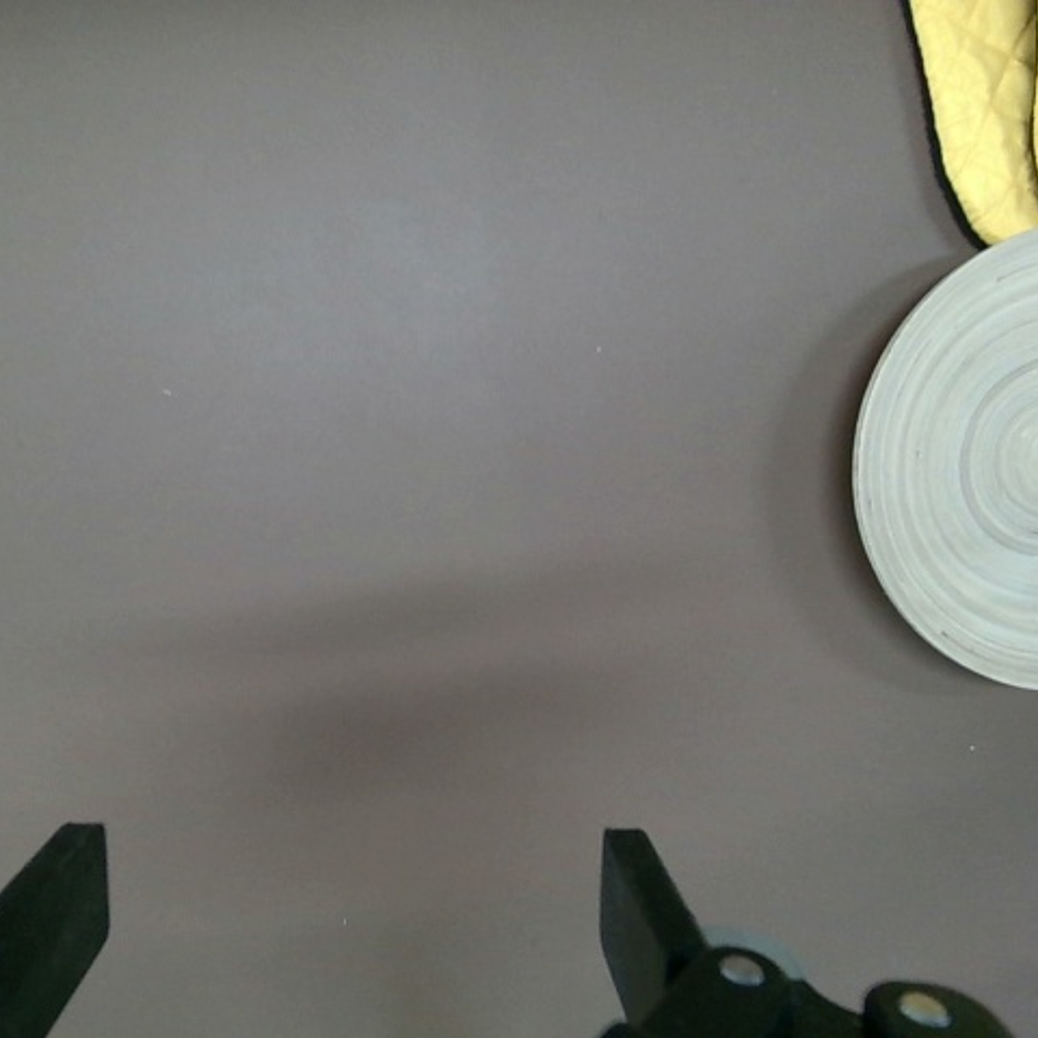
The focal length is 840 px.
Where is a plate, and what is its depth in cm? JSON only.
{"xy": [974, 466], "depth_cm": 54.3}
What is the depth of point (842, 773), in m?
0.582
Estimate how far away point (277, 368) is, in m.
0.538
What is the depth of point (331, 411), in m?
0.541
